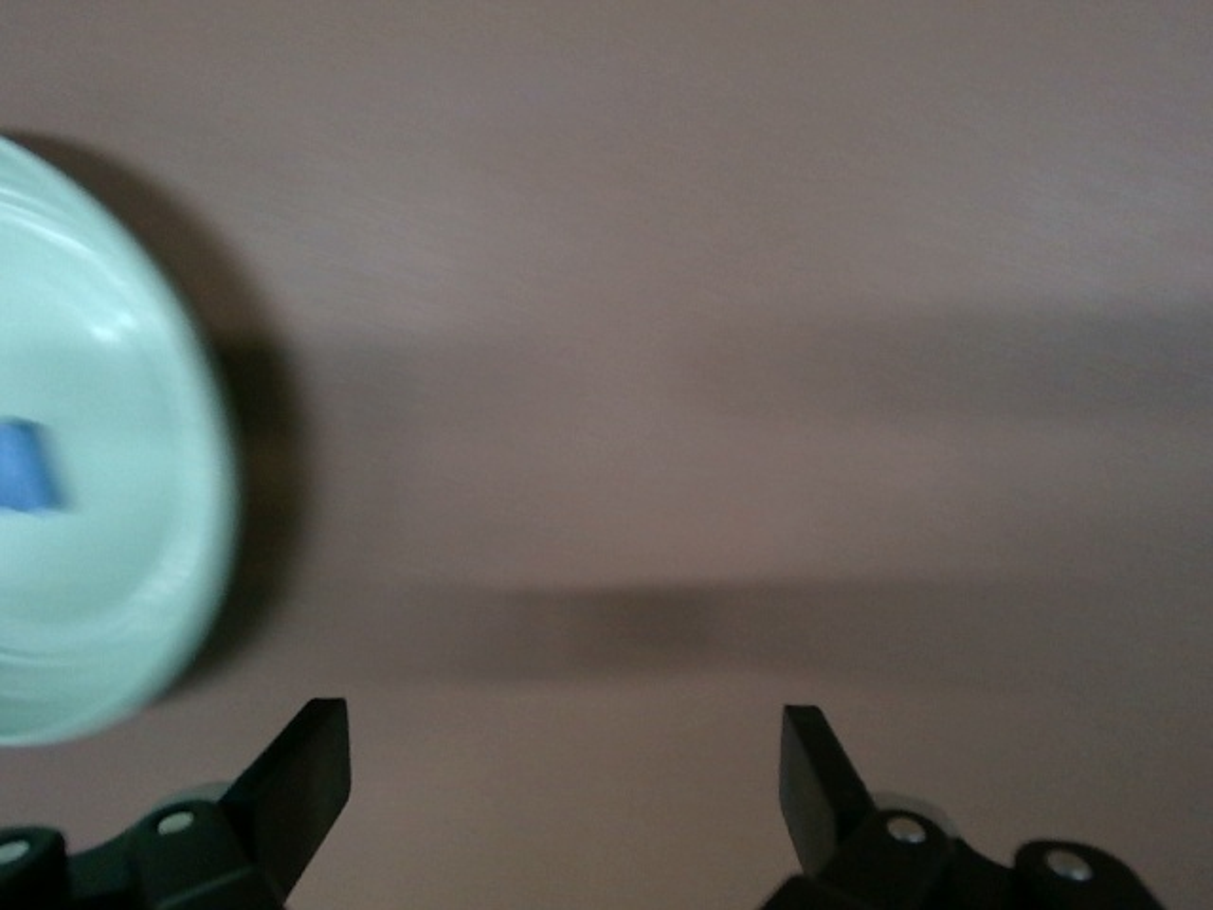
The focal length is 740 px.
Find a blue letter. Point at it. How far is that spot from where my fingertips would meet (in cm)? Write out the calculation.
Where the fingertips would meet: pixel (566, 740), depth ~ 16.4 cm
Blue letter: pixel (23, 469), depth ~ 24.0 cm
Ahead = object depth - fingertip depth = 24.0 - 16.4 = 7.6 cm
Right of the fingertips ~ -18.4 cm
Down from the fingertips ~ -6.0 cm
Straight-line distance = sqrt(ahead**2 + right**2 + down**2) = sqrt(7.6**2 + (-18.4)**2 + (-6.0)**2) = 20.8 cm
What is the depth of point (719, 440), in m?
0.218
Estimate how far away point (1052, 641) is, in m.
0.218
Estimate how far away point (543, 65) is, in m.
0.203
